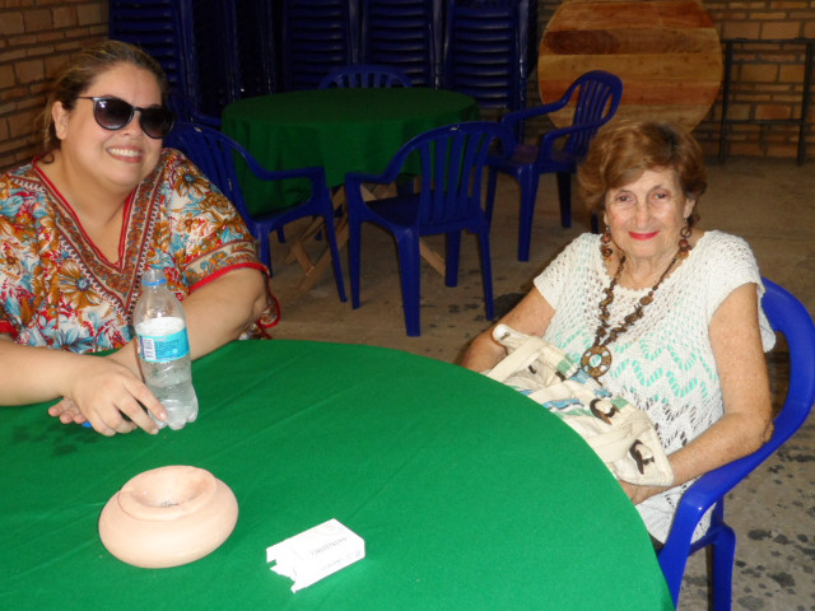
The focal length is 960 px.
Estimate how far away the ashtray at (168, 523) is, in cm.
104.0
